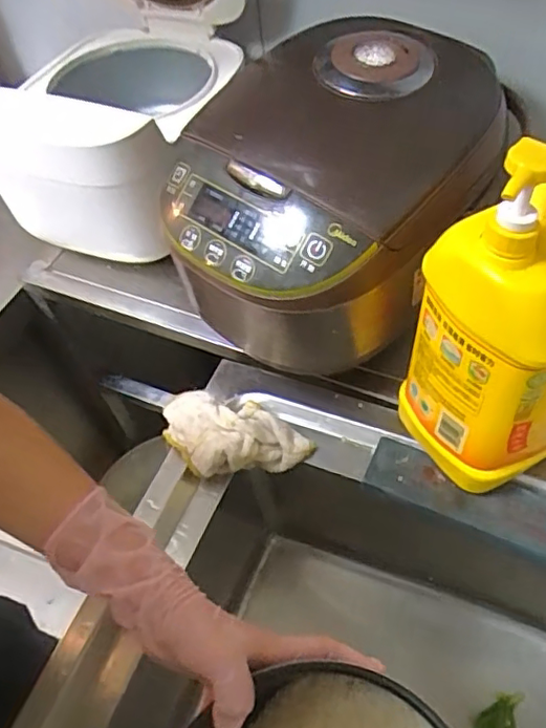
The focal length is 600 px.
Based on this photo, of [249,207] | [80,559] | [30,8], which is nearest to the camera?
[80,559]

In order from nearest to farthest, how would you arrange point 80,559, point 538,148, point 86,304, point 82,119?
point 538,148 → point 80,559 → point 82,119 → point 86,304

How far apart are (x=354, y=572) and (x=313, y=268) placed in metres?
0.46

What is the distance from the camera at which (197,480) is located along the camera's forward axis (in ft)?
1.97

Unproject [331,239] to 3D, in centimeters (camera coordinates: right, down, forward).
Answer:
(4.7, -9.9, 47.4)

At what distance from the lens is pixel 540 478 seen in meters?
0.57

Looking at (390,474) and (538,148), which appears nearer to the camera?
(538,148)

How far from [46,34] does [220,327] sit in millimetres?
731

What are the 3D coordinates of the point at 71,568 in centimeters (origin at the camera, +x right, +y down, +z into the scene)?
(-13.3, 13.6, 41.8)

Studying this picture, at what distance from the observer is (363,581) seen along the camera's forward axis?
0.77 meters

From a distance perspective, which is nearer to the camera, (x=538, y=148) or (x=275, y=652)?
(x=538, y=148)

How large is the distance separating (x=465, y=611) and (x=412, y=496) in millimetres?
270

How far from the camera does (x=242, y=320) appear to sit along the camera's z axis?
0.56 m

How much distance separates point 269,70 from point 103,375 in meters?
0.51

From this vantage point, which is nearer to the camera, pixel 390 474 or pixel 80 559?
pixel 80 559

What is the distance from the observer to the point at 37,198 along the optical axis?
0.70m

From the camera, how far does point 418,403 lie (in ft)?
1.73

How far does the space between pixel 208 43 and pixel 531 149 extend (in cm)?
60.4

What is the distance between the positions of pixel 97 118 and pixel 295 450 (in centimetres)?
39.4

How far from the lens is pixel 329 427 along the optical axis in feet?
2.06

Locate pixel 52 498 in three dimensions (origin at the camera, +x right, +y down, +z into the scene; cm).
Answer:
(-14.1, 8.7, 40.5)

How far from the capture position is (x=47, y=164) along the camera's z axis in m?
0.65

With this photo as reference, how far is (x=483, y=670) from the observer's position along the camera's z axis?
695 millimetres
